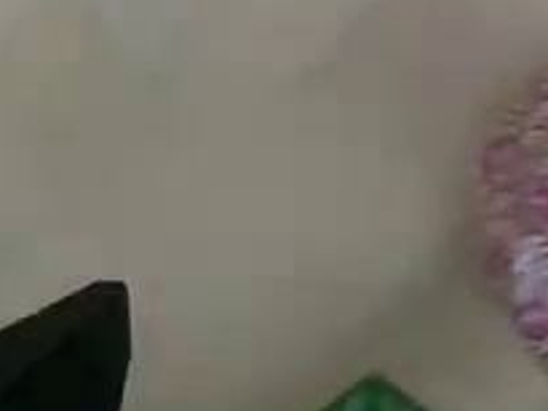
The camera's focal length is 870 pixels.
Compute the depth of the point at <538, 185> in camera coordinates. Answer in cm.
16.7 cm.

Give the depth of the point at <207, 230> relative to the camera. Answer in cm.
16.6 cm.

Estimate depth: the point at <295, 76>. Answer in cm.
15.7 cm.

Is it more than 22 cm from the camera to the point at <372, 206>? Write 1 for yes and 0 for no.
0

